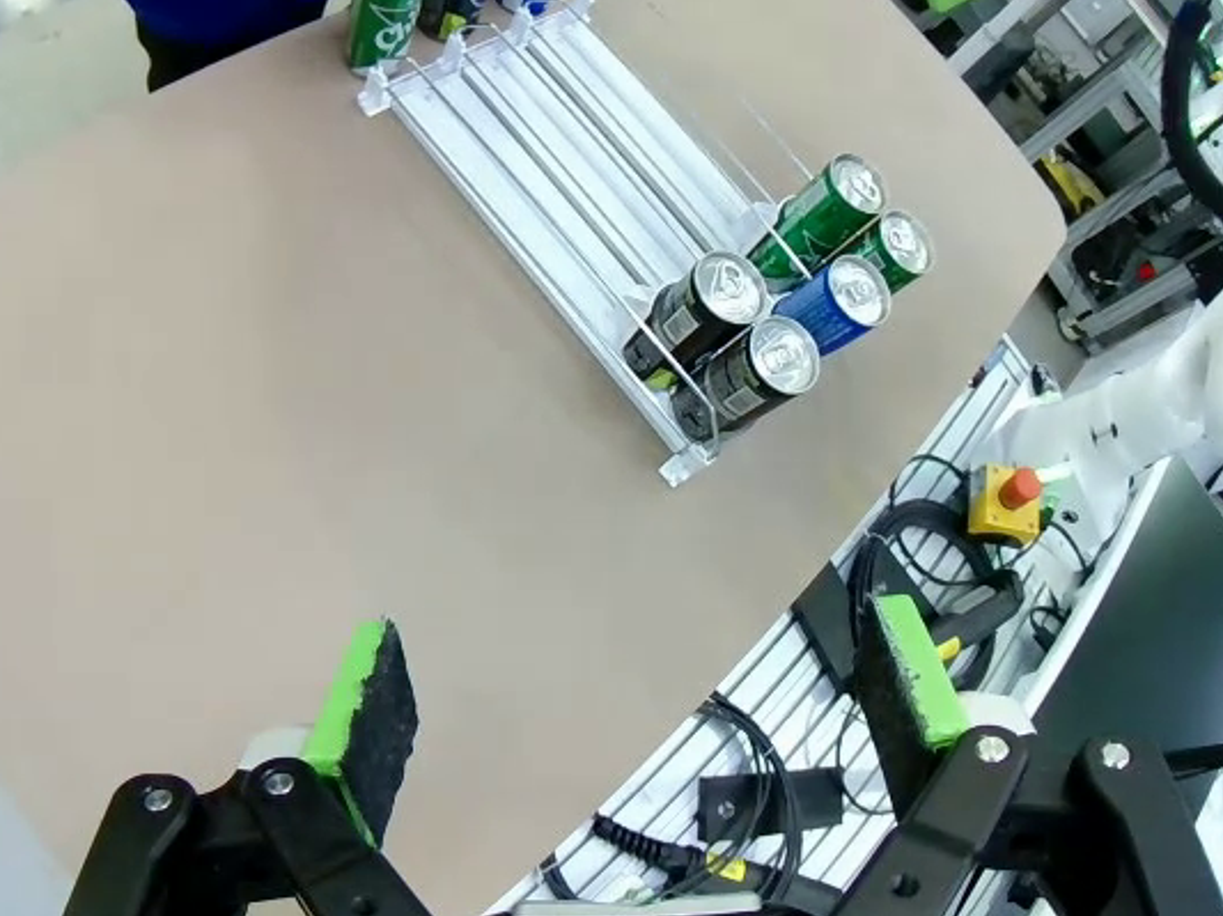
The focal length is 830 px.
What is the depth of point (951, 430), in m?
0.91
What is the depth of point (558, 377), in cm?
58.5
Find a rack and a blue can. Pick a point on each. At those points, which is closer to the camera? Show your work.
Rack: pixel (600, 187), depth ~ 64.6 cm
Blue can: pixel (843, 301), depth ~ 51.6 cm
Comparison: 51.6 < 64.6
Closer to the camera: blue can
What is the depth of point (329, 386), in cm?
52.6
